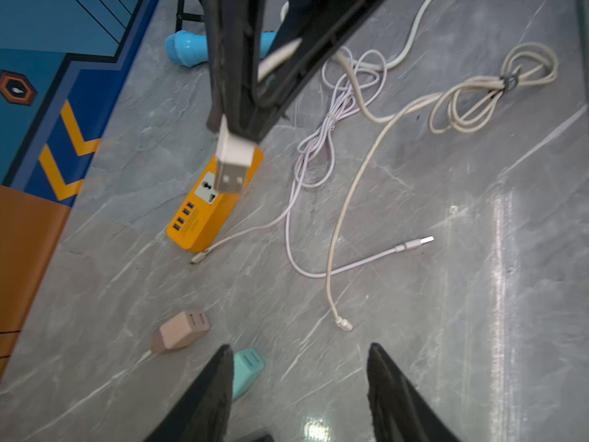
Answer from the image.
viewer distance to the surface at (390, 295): 10.2 inches.
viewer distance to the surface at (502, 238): 9.6 inches.
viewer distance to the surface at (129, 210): 15.8 inches.
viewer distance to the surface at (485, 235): 9.8 inches.
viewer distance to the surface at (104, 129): 20.0 inches.
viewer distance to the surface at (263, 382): 10.8 inches.
